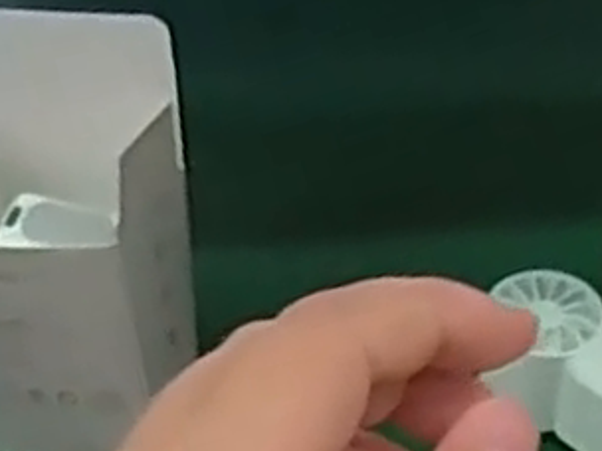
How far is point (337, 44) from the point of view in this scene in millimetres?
890

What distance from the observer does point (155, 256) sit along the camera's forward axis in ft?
1.434

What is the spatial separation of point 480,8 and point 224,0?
0.157 m

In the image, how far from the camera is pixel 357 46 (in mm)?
891

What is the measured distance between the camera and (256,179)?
0.921 meters

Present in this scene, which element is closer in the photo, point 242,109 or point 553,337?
point 553,337

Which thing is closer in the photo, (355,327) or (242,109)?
(355,327)

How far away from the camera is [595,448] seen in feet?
1.512

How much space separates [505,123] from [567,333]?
0.454 meters

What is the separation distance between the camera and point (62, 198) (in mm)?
437

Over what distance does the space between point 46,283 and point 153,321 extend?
3.6 centimetres

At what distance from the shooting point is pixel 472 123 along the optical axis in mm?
905

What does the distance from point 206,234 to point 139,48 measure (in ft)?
1.691

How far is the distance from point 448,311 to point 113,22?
0.723 ft

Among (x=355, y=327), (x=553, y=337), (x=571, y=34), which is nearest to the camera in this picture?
(x=355, y=327)

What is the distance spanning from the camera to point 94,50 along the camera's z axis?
1.348ft

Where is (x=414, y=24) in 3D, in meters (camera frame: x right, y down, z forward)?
(0.071, -0.125, 0.882)

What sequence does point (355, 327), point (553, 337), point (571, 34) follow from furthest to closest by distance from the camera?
point (571, 34) → point (553, 337) → point (355, 327)

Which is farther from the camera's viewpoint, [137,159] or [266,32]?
[266,32]

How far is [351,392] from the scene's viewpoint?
0.639ft

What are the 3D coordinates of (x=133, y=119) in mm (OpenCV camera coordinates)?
(-49, -31, 418)

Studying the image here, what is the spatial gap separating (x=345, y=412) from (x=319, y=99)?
71.8cm

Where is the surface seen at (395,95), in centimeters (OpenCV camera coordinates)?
(6.0, -8.2, 90.5)
